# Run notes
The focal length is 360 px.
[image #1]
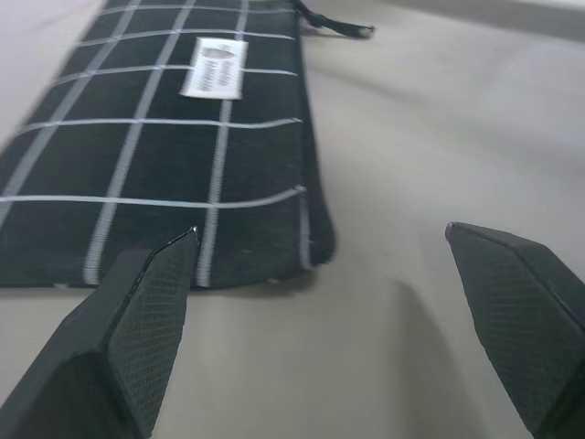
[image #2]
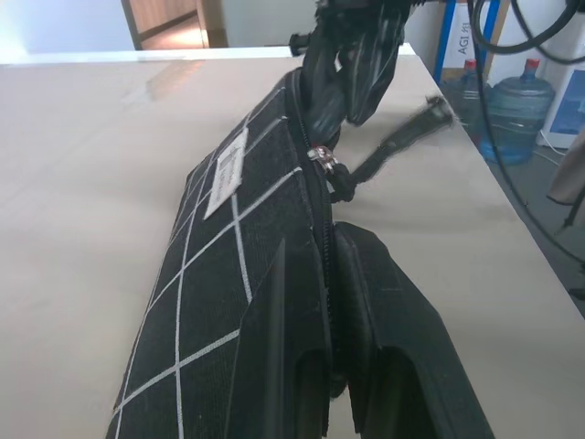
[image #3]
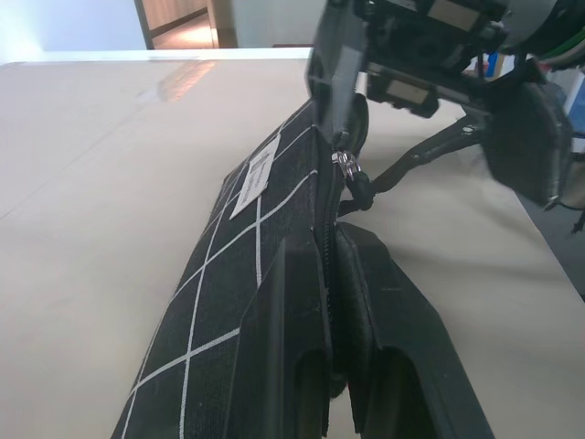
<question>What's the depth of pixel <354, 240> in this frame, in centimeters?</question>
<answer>7.9</answer>
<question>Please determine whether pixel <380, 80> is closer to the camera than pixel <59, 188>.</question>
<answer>yep</answer>
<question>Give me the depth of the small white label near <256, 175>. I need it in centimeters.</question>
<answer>18.5</answer>
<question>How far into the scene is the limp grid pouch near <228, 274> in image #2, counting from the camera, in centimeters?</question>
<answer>13.7</answer>
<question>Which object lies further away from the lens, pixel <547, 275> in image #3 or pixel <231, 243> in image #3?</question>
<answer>pixel <547, 275> in image #3</answer>
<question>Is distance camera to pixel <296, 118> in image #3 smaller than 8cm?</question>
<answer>nope</answer>
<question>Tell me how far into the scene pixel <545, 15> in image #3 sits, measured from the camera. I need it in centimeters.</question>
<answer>17.6</answer>
